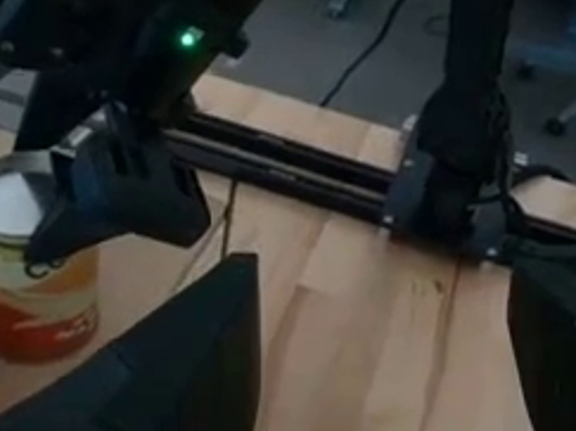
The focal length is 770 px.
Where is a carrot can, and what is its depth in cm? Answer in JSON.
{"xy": [36, 299], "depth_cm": 39.3}
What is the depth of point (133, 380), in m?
0.068
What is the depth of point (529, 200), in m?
0.889
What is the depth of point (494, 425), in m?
0.631
